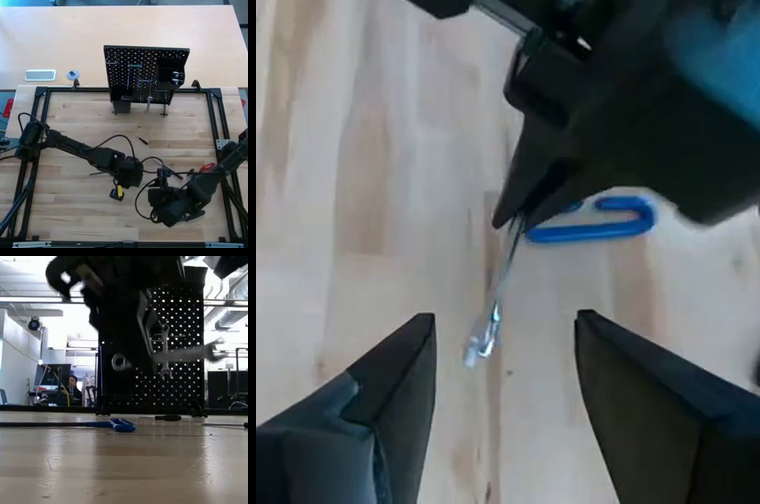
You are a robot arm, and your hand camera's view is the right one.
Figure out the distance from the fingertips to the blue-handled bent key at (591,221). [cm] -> The gap is 21.3 cm.
